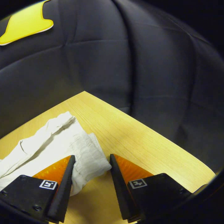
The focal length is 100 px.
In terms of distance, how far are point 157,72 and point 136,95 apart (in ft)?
0.677

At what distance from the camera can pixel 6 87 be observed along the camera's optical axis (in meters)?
0.182

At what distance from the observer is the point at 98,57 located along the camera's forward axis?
1.364ft

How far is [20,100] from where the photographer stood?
0.823 ft

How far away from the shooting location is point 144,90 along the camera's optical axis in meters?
0.534

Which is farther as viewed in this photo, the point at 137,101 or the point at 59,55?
the point at 137,101

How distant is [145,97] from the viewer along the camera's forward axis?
553 mm

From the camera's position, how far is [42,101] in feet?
1.097

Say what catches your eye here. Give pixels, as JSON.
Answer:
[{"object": "trousers", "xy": [63, 143]}]

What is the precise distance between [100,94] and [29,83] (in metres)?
0.387

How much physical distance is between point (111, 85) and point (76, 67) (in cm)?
24.7

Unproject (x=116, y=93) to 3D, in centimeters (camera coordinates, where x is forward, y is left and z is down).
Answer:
(60.8, -2.9, -12.9)

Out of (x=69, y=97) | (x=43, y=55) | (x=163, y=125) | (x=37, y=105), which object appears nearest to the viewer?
(x=43, y=55)

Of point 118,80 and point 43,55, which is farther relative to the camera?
point 118,80

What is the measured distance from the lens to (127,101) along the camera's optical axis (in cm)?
65.1

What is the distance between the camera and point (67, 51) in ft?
0.980

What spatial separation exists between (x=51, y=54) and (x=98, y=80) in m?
0.281

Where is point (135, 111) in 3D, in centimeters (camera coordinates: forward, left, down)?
(64.1, -15.5, -0.6)
